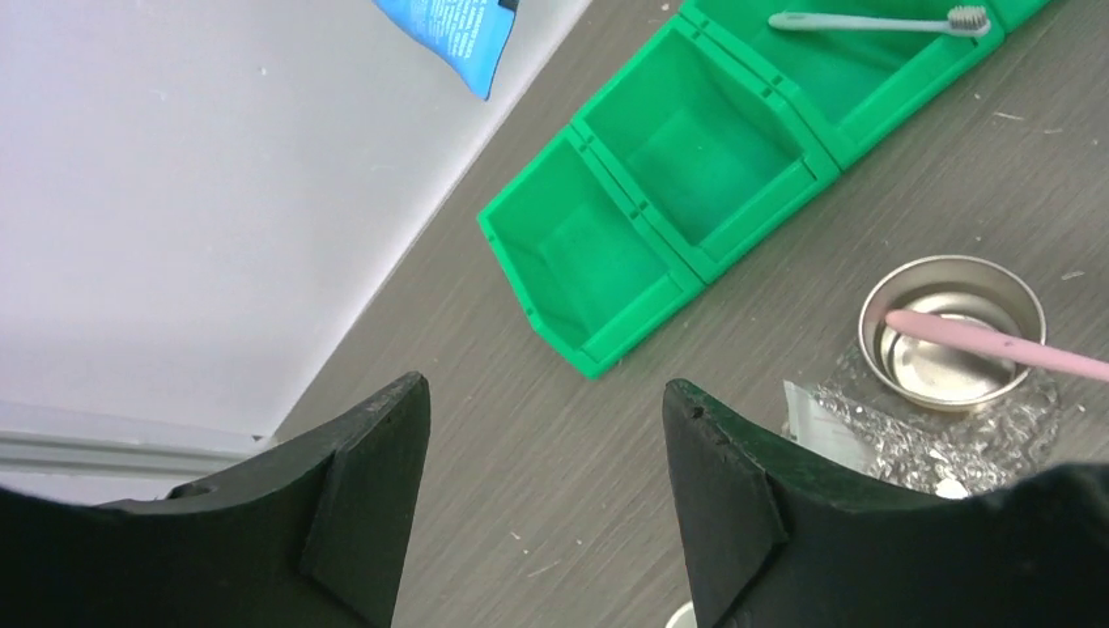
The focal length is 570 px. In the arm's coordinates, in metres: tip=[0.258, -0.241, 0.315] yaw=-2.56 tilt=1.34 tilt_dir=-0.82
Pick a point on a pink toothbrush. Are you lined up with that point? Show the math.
Pink toothbrush: pixel (956, 334)
Where the gripper would land if lowered vertically: (810, 489)
Error right in the image ≈ 0.100 m
Error up in the image ≈ 0.061 m
Image right, in the arm's axes = (cos(yaw), sin(yaw)) = (cos(-2.56), sin(-2.56)) = (-0.836, -0.549)
Image up, in the arm's axes = (-sin(yaw), cos(yaw)) = (0.549, -0.836)
Move = error right · image right + error up · image up = 0.100 · (-0.836, -0.549) + 0.061 · (0.549, -0.836) = (-0.050, -0.106) m
Target = tip + move = (0.258, -0.241) + (-0.050, -0.106) = (0.208, -0.347) m
Length of the move = √((-0.050)² + (-0.106)²) = 0.117 m
Lined up (within 0.02 m)? 0.117 ≥ 0.02, so no
